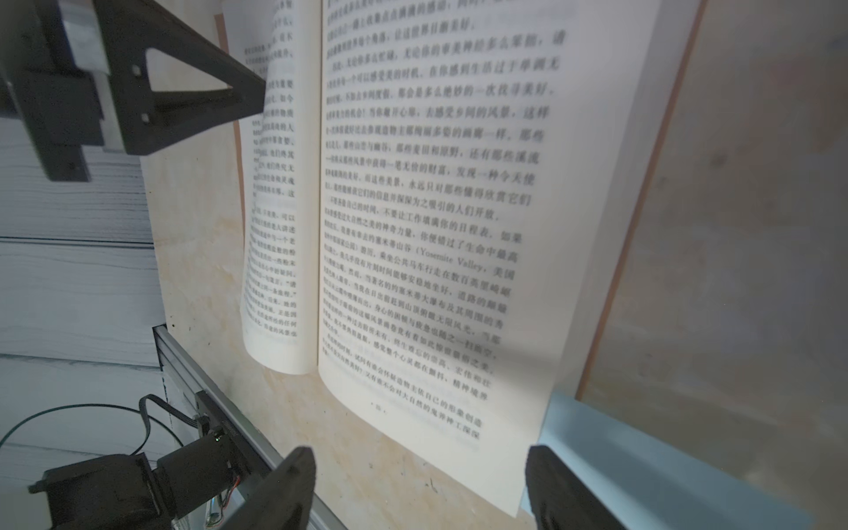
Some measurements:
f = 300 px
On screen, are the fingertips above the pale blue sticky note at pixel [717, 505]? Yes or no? Yes
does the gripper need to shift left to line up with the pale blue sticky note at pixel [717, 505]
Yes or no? No
